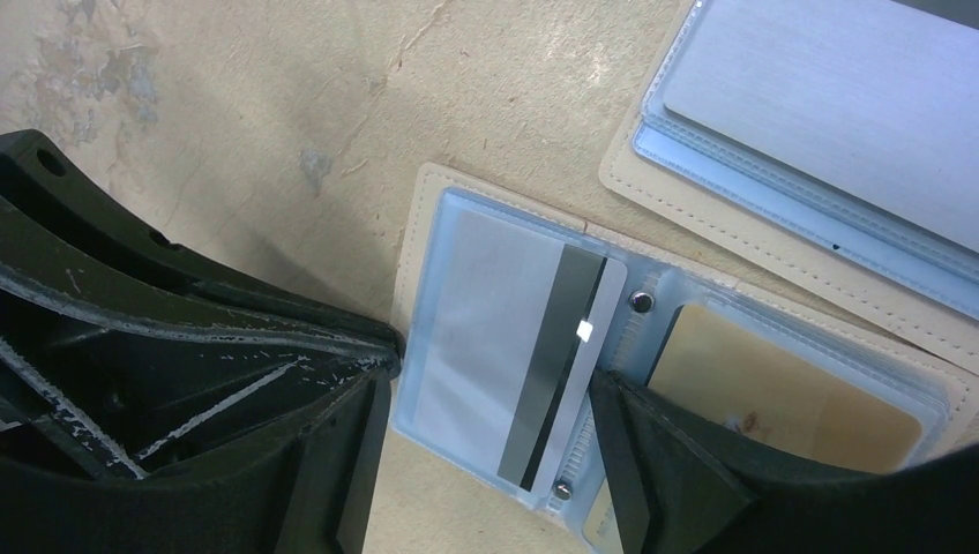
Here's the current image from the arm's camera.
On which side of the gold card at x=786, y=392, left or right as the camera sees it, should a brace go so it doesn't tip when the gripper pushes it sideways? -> Right.
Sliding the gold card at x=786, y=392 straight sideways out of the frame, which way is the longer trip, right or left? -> Left.
